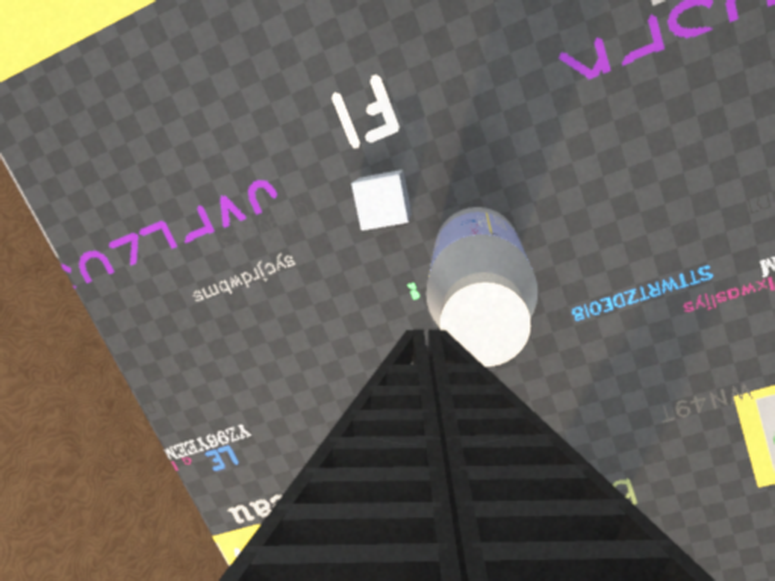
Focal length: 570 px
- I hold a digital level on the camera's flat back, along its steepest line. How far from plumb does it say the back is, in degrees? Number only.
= 71
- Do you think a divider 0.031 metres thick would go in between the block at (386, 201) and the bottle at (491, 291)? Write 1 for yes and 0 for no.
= 0
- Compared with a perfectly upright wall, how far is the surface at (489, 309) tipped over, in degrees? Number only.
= 90
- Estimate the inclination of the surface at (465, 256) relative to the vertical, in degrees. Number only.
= 21
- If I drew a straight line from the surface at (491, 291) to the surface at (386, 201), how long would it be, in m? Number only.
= 0.102
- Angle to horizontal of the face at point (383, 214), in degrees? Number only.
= 0
